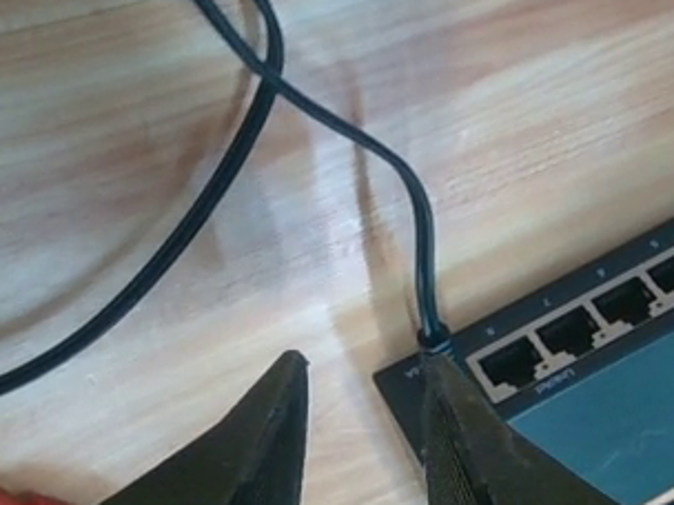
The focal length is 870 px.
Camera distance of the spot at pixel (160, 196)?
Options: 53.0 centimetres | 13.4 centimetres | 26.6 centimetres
13.4 centimetres
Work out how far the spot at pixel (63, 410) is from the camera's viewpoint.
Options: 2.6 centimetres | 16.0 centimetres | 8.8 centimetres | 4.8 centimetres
16.0 centimetres
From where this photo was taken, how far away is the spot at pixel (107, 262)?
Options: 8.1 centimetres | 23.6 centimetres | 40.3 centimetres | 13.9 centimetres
13.9 centimetres
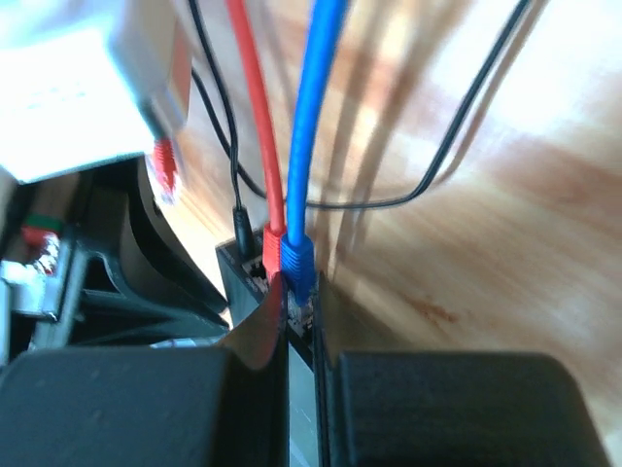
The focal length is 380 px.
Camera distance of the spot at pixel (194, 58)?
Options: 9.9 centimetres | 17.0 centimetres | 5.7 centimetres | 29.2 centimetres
17.0 centimetres
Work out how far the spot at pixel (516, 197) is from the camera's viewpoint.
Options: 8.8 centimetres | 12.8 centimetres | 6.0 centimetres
8.8 centimetres
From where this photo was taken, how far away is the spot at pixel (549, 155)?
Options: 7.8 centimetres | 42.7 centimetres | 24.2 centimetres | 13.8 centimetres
7.8 centimetres
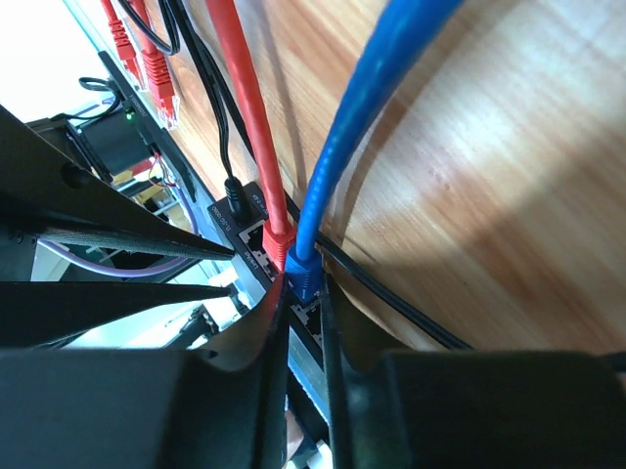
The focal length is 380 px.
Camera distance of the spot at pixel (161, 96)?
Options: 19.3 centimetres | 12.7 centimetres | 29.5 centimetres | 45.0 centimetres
19.3 centimetres
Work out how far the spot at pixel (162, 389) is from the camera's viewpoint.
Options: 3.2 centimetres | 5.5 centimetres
3.2 centimetres
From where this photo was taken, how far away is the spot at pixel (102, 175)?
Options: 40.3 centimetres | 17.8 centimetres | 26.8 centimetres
40.3 centimetres
